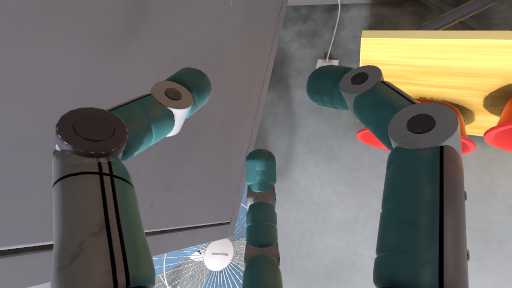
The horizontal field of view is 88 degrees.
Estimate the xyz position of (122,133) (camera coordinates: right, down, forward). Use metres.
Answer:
(-0.034, -0.003, 0.067)

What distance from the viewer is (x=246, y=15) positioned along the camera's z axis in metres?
0.36

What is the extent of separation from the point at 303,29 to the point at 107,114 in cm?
121.5

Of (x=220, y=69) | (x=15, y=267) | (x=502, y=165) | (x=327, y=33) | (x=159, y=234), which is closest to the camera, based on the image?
(x=15, y=267)

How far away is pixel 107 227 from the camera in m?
0.05

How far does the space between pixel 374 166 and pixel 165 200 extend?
0.85 meters

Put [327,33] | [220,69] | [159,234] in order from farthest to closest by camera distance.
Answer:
[327,33] → [220,69] → [159,234]

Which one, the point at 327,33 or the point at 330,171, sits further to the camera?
the point at 327,33

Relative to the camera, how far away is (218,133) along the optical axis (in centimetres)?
34.5

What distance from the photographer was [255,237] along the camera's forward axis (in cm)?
12.0

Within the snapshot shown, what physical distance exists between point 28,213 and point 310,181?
92.1cm

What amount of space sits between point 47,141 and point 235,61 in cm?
24.4

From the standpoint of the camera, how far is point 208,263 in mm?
634

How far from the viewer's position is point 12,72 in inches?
5.49

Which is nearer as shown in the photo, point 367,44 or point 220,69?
point 220,69

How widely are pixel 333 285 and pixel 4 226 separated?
0.96 meters

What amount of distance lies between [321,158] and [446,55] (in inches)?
22.52

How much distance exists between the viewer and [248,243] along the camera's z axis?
4.76 inches

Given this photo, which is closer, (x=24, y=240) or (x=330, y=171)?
(x=24, y=240)

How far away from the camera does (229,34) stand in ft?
1.09

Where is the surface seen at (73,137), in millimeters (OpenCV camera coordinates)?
(-41, -1, 60)

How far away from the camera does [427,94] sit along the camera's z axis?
25.97 inches

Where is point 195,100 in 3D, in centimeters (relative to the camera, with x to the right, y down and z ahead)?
(-2.2, -1.5, 9.5)
